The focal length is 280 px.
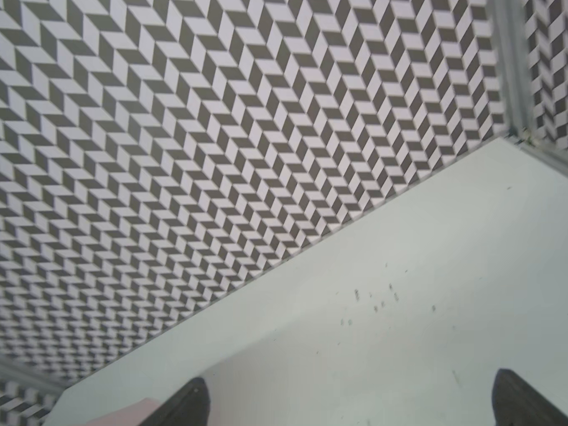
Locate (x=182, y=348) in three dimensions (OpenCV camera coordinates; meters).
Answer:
(-0.177, 0.228, 0.530)

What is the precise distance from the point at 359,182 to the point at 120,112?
0.396 metres

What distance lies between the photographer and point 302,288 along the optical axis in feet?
1.438

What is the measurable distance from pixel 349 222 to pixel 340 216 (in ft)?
0.095

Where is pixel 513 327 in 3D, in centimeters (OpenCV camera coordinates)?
(21.2, 9.9, 22.8)

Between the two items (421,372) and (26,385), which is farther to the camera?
(26,385)

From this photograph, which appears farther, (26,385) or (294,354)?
(26,385)

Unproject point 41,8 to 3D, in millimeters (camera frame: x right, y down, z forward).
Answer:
(-287, -230, 395)

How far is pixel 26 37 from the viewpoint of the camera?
1.345ft

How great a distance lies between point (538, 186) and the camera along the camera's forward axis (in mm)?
298

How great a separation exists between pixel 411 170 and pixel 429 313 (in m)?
0.284

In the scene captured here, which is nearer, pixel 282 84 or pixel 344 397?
pixel 344 397

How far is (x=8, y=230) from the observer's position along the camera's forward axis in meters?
0.550

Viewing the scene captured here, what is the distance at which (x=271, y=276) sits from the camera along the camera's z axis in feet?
1.650

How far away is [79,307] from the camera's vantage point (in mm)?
653

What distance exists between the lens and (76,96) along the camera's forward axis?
1.463 feet

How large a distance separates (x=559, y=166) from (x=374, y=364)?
316mm

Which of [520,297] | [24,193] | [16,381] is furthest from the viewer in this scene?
[16,381]

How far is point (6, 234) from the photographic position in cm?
55.5

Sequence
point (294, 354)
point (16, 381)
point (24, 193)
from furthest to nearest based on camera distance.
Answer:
point (16, 381)
point (24, 193)
point (294, 354)

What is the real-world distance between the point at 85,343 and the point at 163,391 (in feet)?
1.102

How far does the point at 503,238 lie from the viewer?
0.286m

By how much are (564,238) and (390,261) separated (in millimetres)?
189
